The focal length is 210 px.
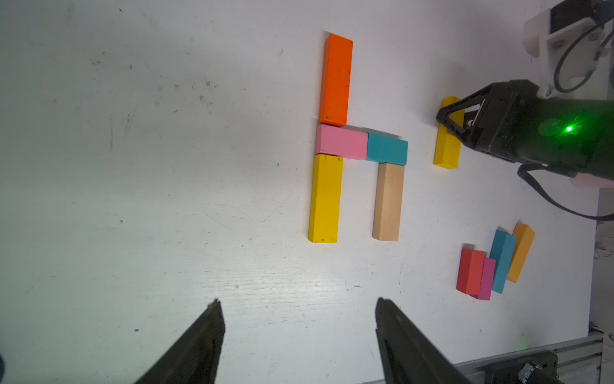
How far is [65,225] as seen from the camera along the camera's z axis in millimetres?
173

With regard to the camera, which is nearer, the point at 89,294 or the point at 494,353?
the point at 89,294

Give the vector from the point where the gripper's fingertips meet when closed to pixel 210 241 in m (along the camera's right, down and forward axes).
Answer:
(-0.091, -0.004, 0.113)

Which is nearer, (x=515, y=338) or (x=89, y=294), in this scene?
(x=89, y=294)

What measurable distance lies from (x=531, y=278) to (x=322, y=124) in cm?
46.7

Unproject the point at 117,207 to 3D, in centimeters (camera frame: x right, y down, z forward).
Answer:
(-16.0, 1.4, 18.3)

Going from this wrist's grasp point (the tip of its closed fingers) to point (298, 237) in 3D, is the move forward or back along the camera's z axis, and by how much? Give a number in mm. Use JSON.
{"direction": "forward", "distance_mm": 142}

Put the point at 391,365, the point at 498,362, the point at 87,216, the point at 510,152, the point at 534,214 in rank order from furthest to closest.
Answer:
the point at 534,214, the point at 498,362, the point at 510,152, the point at 87,216, the point at 391,365

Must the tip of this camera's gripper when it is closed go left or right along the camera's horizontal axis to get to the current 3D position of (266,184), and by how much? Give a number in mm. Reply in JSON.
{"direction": "left", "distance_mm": 40}

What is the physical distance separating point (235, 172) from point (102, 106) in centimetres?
11.6

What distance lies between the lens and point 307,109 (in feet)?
0.77

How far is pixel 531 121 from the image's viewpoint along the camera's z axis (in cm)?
21.8

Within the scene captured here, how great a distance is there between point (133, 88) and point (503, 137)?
364 millimetres

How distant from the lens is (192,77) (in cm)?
19.8

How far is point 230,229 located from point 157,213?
65 millimetres

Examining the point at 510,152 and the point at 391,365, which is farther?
the point at 510,152

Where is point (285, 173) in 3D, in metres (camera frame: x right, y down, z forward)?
(-0.021, -0.016, 0.230)

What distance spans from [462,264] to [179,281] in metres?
0.37

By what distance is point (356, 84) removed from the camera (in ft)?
0.84

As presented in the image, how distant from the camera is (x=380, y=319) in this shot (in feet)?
0.31

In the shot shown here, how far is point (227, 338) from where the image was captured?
0.22 metres

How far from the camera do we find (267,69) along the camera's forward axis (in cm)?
22.0

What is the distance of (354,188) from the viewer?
25.8 cm

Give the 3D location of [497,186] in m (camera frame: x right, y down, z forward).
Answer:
(0.311, -0.005, 0.346)

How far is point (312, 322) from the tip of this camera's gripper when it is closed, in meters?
0.18

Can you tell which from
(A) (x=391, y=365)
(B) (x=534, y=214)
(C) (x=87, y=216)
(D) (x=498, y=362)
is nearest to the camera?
(A) (x=391, y=365)

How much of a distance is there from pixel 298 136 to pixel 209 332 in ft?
0.61
